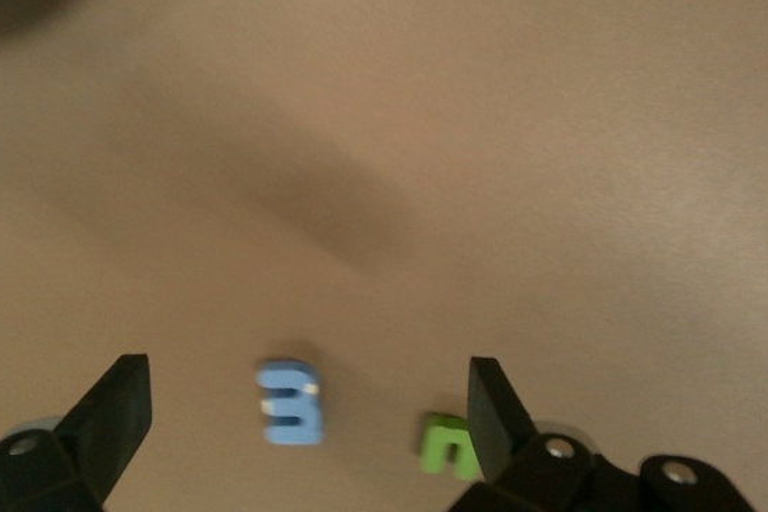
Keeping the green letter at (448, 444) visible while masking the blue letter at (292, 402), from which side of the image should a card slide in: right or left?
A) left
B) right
A) left

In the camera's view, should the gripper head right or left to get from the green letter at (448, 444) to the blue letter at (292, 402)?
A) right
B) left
B) left

